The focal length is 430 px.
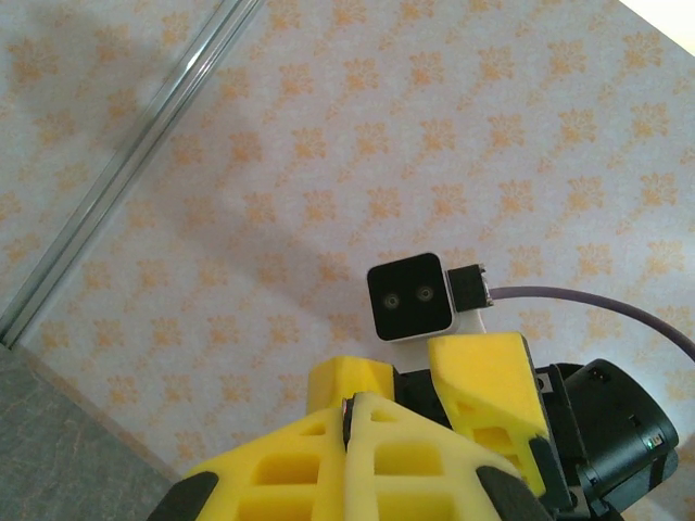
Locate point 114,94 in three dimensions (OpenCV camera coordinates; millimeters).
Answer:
(-295, -216, 548)

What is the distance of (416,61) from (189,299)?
49.2 cm

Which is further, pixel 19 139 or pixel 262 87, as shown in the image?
pixel 262 87

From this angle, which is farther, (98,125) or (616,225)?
(616,225)

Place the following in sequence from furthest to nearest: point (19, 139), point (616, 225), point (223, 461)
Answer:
1. point (616, 225)
2. point (19, 139)
3. point (223, 461)

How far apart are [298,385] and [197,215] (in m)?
0.306

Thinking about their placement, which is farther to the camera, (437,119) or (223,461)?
(437,119)

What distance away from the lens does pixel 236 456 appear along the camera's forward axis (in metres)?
0.073

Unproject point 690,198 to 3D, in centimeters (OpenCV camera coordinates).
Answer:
(48.4, -8.8, 58.8)

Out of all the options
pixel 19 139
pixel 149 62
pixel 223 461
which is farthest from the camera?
pixel 149 62

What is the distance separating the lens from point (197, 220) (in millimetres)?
656

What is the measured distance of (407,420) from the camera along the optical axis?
0.265 feet

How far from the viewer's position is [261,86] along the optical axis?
2.073 feet

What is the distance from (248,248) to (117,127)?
0.247 m

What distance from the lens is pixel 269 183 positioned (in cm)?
64.3

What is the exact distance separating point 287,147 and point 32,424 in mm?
517

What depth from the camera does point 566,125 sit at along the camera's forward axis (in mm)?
595

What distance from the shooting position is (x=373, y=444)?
7.3cm

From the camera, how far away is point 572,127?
0.595 meters

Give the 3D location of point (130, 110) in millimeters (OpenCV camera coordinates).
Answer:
(-295, -212, 592)

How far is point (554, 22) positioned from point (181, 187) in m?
0.585

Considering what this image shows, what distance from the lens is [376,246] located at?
637 mm

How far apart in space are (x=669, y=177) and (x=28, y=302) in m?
0.967
